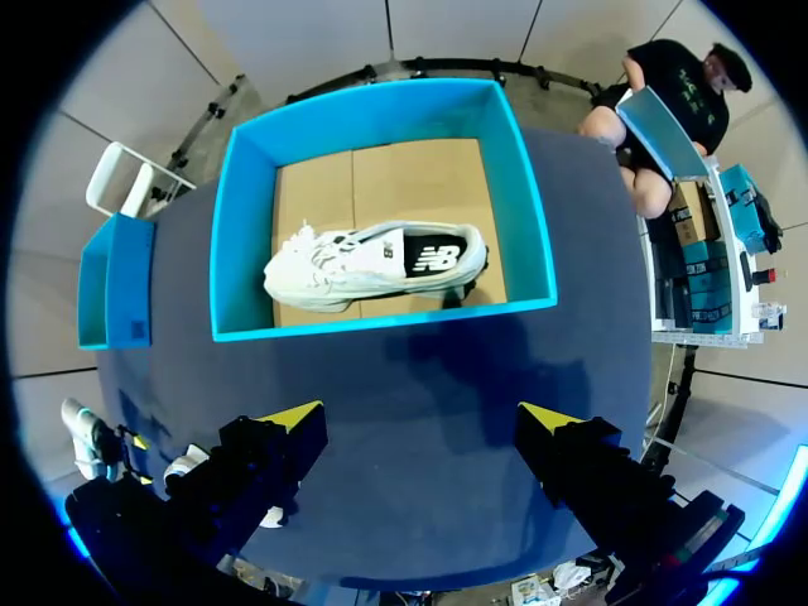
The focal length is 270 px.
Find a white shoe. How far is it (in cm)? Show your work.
Pixel: (321, 272)
Opposite edges: (373, 226), (376, 295)
Span in the image = sqrt((376 - 373)^2 + (295 - 226)^2) = 69 px
True span: about 7.6 cm
Distance from the camera = focal length * true span / span in the image = 270 * 7.6 / 69 = 29.7 cm
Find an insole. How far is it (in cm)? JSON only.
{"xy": [431, 255], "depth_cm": 32.7}
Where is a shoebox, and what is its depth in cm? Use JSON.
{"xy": [360, 120], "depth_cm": 30.4}
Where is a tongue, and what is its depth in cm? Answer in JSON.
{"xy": [380, 255], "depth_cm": 26.9}
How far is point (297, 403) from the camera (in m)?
0.37
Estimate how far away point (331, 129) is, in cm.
31.0
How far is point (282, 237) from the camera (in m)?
0.37
